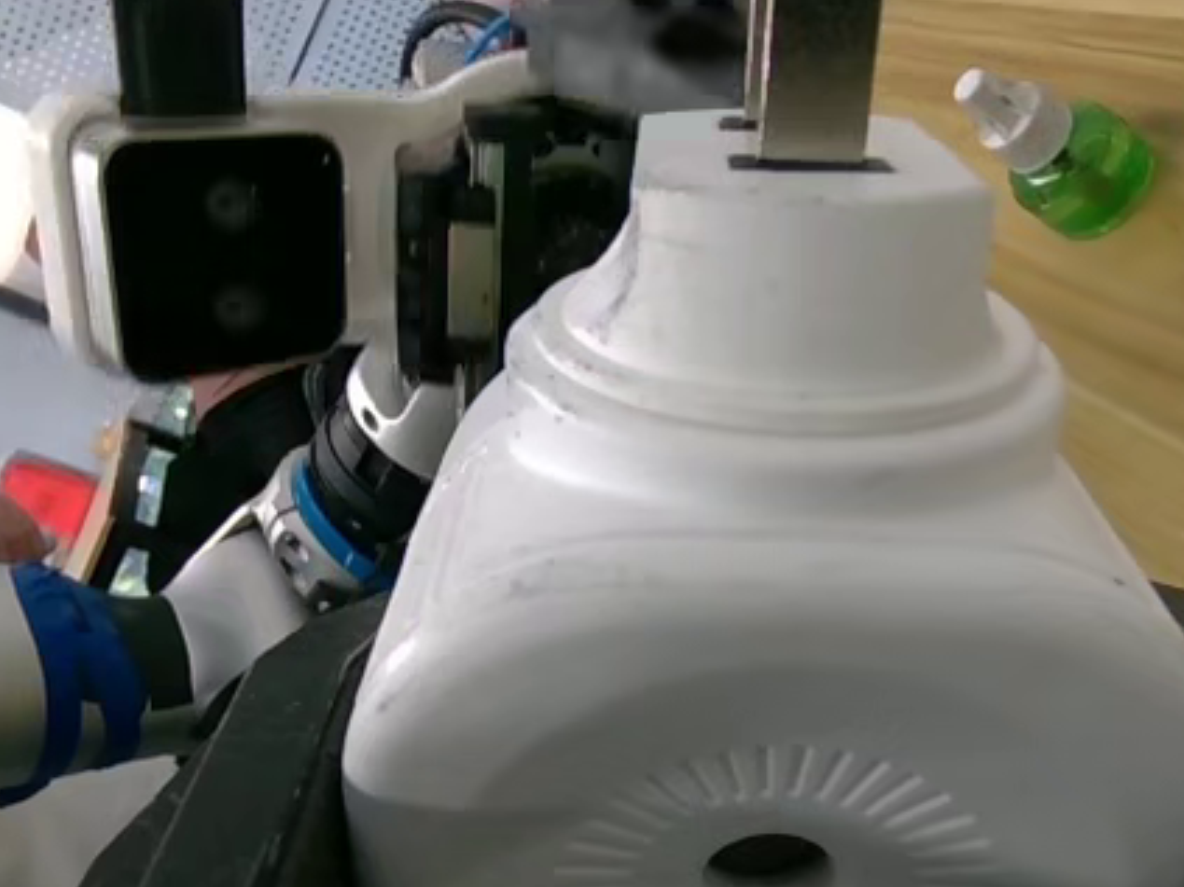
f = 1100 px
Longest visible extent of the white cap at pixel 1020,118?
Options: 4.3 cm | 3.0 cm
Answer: 4.3 cm
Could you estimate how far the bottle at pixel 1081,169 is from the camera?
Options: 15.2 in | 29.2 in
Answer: 15.2 in
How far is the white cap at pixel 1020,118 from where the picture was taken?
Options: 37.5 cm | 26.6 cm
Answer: 37.5 cm
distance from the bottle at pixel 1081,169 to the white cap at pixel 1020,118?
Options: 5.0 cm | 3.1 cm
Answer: 3.1 cm
